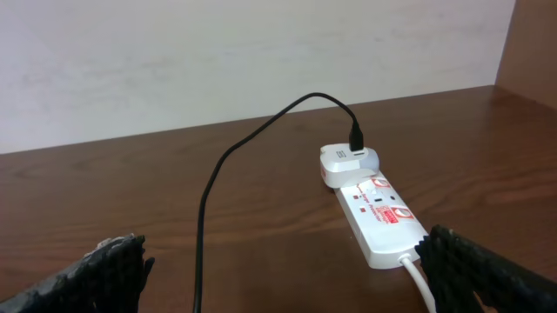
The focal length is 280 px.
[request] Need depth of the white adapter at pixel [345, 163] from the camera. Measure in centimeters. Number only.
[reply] 36.0
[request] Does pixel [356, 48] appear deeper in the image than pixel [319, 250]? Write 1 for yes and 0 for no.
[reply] 1
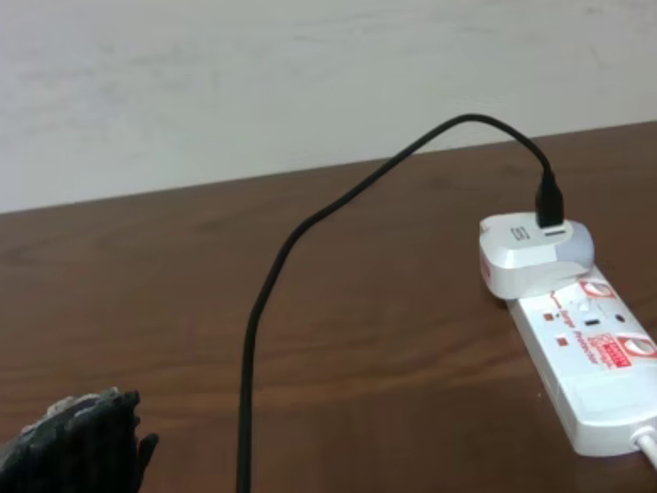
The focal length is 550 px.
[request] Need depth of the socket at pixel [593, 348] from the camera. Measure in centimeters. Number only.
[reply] 29.1
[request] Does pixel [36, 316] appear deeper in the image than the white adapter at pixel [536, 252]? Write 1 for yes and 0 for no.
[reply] 1
